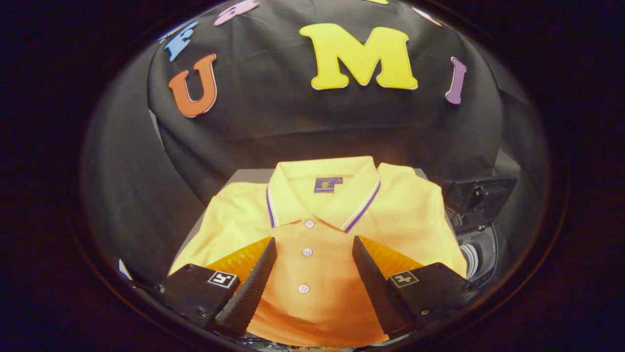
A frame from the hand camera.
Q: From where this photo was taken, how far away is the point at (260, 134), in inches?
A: About 22 in.
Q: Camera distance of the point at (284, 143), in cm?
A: About 59 cm.
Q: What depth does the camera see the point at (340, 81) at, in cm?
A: About 41 cm.
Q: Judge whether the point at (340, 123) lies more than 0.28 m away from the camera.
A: Yes.
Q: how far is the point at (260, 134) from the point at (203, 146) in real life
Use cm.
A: About 31 cm.
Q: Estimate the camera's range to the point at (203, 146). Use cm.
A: About 59 cm.
